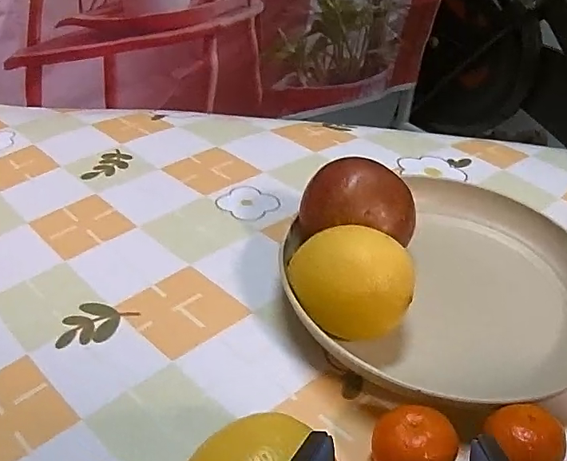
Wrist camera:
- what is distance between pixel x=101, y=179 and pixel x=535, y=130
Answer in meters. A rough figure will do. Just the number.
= 1.28
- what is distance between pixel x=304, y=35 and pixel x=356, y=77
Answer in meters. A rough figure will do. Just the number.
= 0.20
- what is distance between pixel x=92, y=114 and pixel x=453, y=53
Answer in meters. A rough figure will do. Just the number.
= 1.10
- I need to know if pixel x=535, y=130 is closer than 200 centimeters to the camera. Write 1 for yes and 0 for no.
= 1
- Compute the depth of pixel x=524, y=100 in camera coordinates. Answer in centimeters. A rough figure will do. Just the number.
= 133
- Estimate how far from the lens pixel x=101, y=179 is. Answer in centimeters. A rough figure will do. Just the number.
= 43
